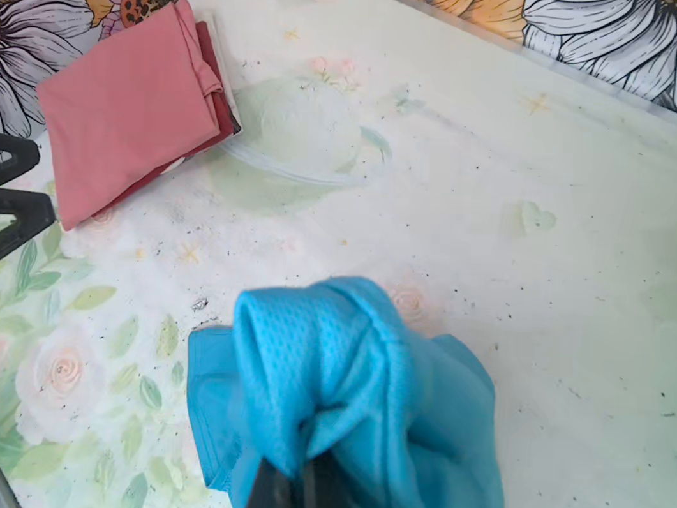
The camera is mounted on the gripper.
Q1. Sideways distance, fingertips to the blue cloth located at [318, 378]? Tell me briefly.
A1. About 5 mm right, I think.

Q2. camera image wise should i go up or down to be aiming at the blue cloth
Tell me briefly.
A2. Up, in the camera frame.

